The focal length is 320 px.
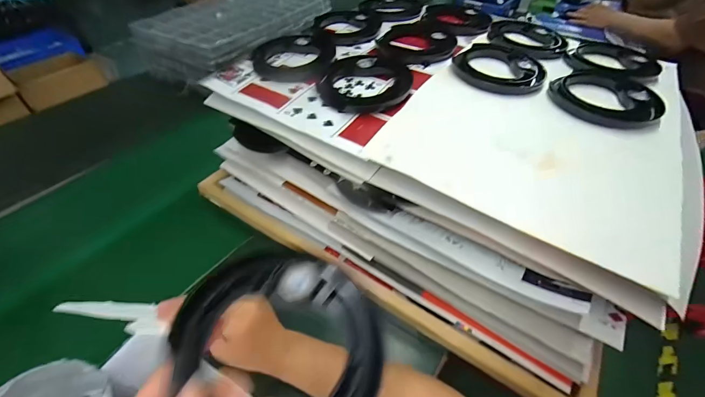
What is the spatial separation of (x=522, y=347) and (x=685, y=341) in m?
1.42

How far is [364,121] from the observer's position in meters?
0.40

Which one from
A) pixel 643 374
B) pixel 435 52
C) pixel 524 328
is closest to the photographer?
pixel 524 328

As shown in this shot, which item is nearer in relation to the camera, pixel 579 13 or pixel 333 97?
pixel 333 97

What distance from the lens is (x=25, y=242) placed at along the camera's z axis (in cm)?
55.9

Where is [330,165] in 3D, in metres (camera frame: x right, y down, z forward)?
(-0.028, -0.041, 0.399)

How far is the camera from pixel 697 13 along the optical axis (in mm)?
905

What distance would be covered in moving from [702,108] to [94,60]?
9.604ft

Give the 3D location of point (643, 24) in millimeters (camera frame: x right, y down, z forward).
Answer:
(843, -504, 921)

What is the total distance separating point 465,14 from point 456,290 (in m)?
0.53

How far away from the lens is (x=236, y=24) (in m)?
0.81

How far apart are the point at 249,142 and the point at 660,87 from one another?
0.61 metres

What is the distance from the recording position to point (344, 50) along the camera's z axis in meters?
0.53

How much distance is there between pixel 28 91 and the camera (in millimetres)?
1704

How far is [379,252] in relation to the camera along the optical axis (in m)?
0.41

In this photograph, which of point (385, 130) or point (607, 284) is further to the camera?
point (385, 130)

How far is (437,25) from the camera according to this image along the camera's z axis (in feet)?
1.97

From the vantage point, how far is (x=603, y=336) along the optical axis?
0.30m

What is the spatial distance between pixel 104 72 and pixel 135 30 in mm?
1686

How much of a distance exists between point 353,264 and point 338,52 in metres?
0.34

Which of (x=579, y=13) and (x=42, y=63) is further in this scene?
(x=42, y=63)

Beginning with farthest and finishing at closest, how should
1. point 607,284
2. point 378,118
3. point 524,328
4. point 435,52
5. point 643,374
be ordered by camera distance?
1. point 643,374
2. point 435,52
3. point 378,118
4. point 524,328
5. point 607,284

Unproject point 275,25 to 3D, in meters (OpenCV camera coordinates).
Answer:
(-0.207, -0.466, 0.855)
